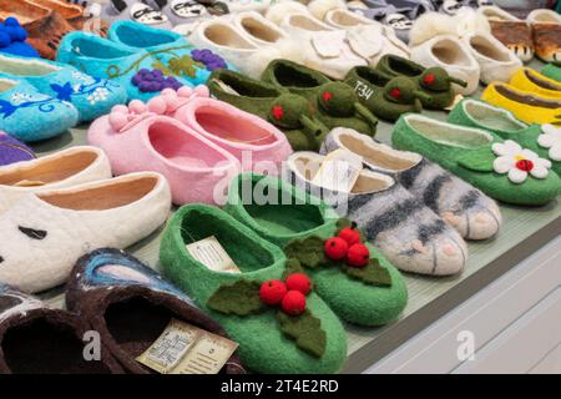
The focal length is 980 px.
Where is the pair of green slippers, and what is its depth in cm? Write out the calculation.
Pixel: (277, 268)
Edge pixels: (172, 218), (384, 323)
Size in pixels = √((384 − 172)² + (323 − 218)²) = 237 px
Actual size ≈ 24.4 cm
Distance = focal length × actual size / size in pixels = 980 × 24.4 / 237 = 100.9 cm
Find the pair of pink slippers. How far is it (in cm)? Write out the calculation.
Pixel: (190, 141)
Edge pixels: (90, 131), (289, 153)
Size in pixels = √((289 − 90)² + (153 − 131)²) = 200 px
Actual size ≈ 25.2 cm
Distance = focal length × actual size / size in pixels = 980 × 25.2 / 200 = 123.5 cm
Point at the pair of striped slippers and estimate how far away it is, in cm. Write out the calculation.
Pixel: (402, 203)
Edge pixels: (294, 153), (491, 236)
Size in pixels = √((491 − 294)² + (236 − 153)²) = 214 px
Actual size ≈ 25.3 cm
Distance = focal length × actual size / size in pixels = 980 × 25.3 / 214 = 115.9 cm
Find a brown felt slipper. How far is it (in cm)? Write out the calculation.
Pixel: (132, 307)
Edge pixels: (71, 273), (244, 370)
Size in pixels = √((244 − 71)² + (370 − 273)²) = 198 px
Actual size ≈ 19.6 cm
Distance = focal length × actual size / size in pixels = 980 × 19.6 / 198 = 97.0 cm
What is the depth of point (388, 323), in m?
1.033
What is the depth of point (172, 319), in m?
0.970
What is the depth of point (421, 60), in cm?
161.0
